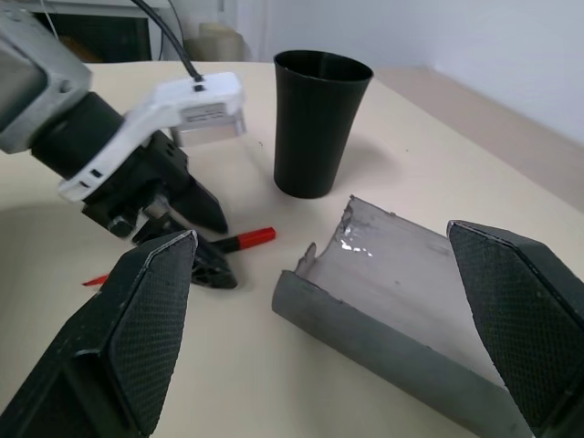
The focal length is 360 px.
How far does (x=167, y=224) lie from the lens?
0.217 metres

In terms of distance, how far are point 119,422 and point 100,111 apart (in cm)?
18.0

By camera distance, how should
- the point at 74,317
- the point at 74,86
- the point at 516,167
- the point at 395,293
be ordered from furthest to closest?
the point at 516,167 → the point at 395,293 → the point at 74,86 → the point at 74,317

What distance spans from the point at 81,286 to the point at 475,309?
0.758 ft

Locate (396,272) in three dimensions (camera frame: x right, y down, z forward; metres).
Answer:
(0.083, 0.041, 0.275)

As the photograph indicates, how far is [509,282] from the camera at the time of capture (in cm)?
7.4

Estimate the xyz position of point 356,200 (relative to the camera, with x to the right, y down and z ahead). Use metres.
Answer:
(0.056, -0.015, 0.292)

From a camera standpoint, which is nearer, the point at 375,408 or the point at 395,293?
the point at 375,408

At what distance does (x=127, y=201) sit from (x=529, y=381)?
0.207 metres

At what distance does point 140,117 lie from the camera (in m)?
0.189

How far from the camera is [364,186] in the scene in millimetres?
366

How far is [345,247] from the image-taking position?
0.950 ft

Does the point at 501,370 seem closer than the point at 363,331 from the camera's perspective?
Yes

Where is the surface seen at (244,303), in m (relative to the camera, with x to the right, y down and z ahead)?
(-0.029, 0.056, 0.236)

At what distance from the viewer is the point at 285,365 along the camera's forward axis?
207 millimetres

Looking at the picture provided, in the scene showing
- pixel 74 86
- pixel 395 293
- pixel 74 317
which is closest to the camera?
pixel 74 317

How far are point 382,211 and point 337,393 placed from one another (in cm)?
14.1

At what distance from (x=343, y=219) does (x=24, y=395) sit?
0.845 ft

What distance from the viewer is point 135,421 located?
2.50 inches

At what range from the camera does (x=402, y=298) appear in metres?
0.256

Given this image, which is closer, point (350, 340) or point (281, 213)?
point (350, 340)

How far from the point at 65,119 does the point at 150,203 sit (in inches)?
2.37

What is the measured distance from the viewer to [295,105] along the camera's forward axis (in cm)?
27.9
